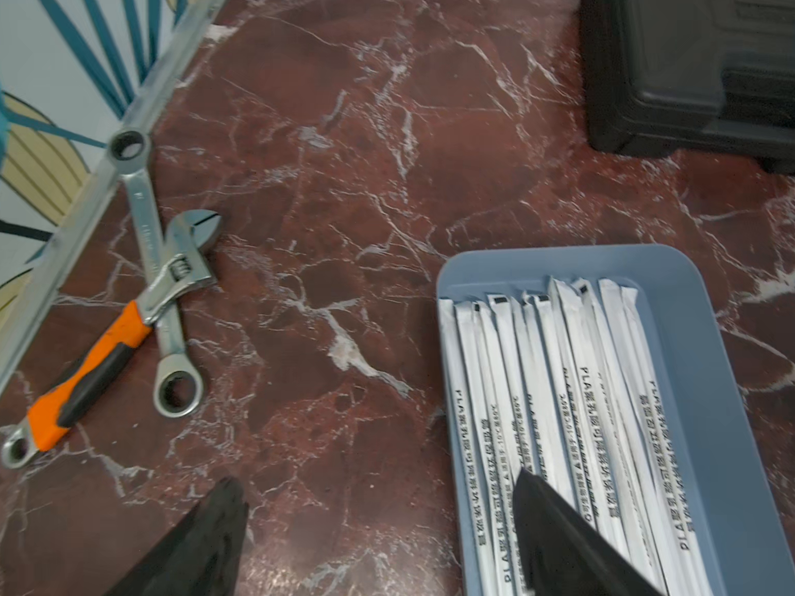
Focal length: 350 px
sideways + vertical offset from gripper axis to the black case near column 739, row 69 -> Right: 0.278 metres, up: 0.112 metres
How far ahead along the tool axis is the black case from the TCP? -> 0.249 metres
